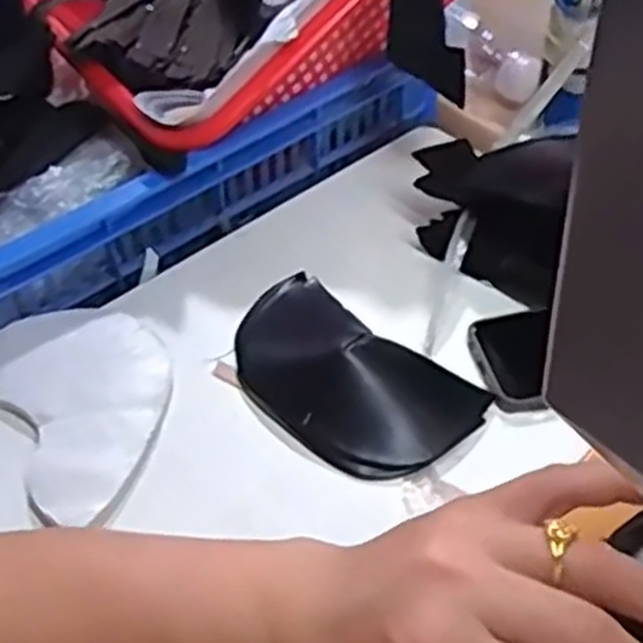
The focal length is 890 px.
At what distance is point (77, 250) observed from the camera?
60.3cm

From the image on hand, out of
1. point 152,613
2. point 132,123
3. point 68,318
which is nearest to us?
point 152,613

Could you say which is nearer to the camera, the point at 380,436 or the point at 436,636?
the point at 436,636

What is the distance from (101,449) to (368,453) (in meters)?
0.155

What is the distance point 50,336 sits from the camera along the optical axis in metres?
0.580

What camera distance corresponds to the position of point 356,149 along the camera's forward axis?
760 mm

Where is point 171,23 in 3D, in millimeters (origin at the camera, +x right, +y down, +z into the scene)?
(-119, -237, 731)

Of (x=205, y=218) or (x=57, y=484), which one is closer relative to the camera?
(x=57, y=484)

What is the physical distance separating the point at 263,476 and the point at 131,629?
0.206m

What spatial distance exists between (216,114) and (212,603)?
399 millimetres

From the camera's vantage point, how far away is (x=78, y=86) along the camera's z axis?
752mm

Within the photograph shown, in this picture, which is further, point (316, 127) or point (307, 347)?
point (316, 127)

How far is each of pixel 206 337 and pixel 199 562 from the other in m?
0.277

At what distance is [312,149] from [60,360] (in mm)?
274

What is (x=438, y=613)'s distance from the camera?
235 mm

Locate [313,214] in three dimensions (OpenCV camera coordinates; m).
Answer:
(-0.006, -0.080, 0.677)

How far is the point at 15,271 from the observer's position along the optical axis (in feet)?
1.890

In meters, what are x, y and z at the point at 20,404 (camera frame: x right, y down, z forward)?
(-0.184, 0.051, 0.546)

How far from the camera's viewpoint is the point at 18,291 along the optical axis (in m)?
0.611

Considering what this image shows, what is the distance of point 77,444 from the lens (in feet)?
1.699

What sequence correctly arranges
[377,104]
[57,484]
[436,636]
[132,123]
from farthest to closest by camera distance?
[377,104] > [132,123] > [57,484] > [436,636]

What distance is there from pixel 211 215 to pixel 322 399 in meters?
0.217

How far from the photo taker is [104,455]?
51.2cm
